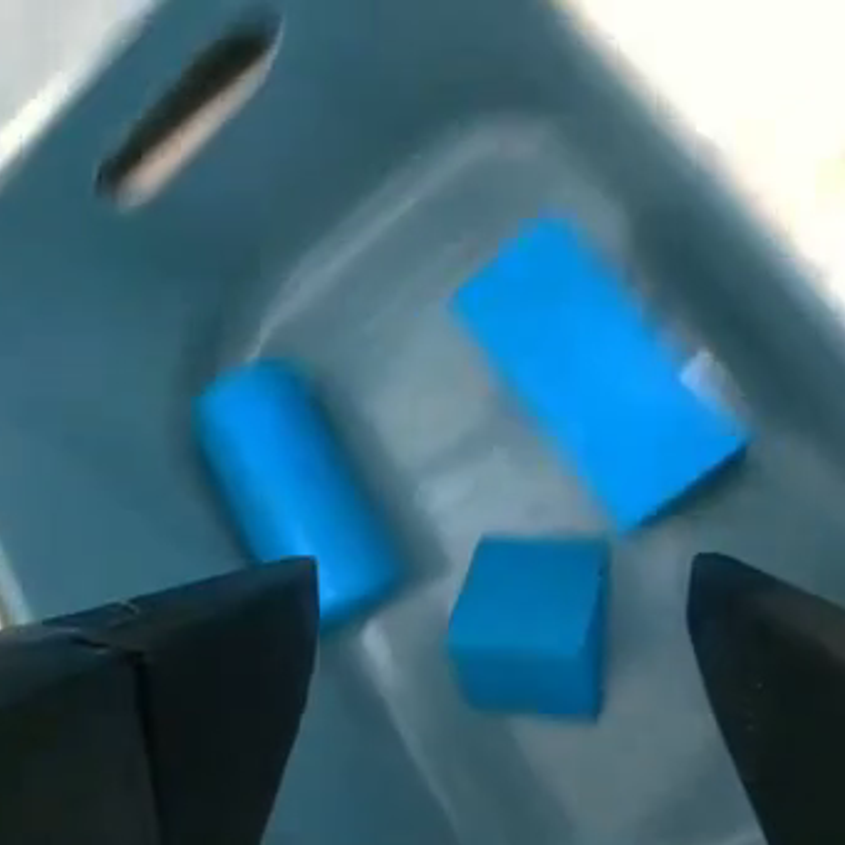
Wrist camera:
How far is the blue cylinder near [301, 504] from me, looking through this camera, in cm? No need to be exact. 20 centimetres.
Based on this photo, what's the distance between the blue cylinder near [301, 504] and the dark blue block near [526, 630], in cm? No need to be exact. 6 centimetres.
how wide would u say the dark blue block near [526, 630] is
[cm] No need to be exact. 3 centimetres.
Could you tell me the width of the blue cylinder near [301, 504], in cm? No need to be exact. 3 centimetres.
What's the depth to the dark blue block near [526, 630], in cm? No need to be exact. 18 centimetres.
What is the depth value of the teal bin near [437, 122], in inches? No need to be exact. 8 inches.
